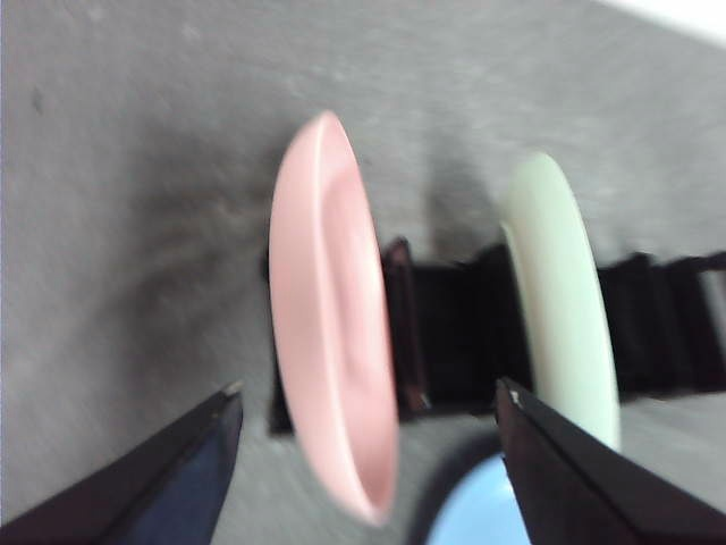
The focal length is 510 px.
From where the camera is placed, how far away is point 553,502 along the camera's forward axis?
0.301ft

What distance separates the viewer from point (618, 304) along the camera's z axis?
0.441m

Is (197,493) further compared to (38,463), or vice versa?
(38,463)

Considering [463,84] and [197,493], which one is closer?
[197,493]

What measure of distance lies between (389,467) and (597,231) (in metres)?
0.340

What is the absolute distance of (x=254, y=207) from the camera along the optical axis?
14.97 inches

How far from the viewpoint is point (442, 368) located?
1.255ft

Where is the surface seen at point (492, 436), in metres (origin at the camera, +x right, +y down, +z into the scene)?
(0.093, 0.125, 0.396)

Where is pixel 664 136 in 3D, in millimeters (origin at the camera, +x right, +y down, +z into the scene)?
(340, -159, 603)

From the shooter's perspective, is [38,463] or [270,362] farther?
[270,362]

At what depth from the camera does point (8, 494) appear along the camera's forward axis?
275 millimetres

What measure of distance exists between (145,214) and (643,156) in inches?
20.32

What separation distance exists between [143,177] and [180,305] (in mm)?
94

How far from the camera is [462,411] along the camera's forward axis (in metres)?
0.377

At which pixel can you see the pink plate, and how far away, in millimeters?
(331, 319), 193 millimeters

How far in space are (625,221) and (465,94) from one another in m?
0.209

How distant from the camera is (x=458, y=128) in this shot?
484 mm

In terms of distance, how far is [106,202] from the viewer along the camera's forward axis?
34.1 cm
